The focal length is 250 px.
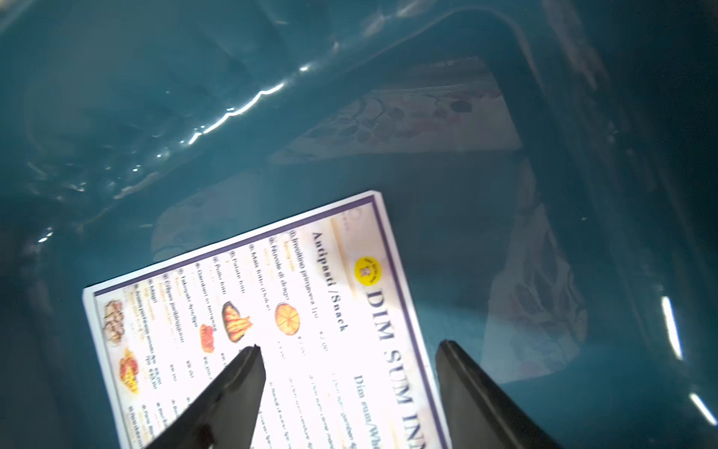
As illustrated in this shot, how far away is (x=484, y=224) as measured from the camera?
112mm

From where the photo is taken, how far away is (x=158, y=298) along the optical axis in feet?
0.499

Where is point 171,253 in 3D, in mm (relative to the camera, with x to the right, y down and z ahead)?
(-105, 21, 148)

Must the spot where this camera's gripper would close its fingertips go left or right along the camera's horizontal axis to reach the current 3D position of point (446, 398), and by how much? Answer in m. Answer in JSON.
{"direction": "right", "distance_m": 0.034}

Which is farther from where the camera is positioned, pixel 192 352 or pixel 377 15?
pixel 192 352

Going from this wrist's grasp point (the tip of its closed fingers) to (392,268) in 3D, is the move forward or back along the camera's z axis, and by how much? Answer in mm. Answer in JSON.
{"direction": "forward", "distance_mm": 27}

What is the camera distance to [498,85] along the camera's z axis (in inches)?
4.10

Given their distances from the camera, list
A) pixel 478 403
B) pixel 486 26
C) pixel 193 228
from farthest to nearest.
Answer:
pixel 193 228 → pixel 486 26 → pixel 478 403

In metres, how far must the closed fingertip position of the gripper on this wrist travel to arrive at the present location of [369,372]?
0.041

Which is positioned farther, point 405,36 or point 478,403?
point 405,36

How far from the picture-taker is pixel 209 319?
145mm

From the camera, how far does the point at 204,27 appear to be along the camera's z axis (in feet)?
0.330

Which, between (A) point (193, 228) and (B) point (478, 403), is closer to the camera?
(B) point (478, 403)

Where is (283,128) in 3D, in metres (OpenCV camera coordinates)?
(-0.033, -0.041, 0.126)

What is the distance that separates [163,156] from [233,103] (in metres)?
0.053

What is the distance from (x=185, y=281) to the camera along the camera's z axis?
5.78 inches

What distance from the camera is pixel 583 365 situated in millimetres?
108

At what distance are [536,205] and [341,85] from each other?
0.325 feet

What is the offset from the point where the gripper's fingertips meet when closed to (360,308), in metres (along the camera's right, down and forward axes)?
(0.005, -0.007, 0.031)

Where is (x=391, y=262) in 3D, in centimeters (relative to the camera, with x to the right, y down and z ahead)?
(2.0, 2.1, 12.2)

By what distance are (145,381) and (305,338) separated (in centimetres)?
11.4

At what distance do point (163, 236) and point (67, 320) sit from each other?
0.325ft

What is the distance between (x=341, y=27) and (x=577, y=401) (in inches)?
7.26

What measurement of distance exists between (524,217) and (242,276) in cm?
14.2

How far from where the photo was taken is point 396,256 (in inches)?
4.78

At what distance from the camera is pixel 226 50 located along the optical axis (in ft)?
0.366

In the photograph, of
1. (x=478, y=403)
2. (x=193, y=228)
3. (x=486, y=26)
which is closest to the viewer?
(x=478, y=403)
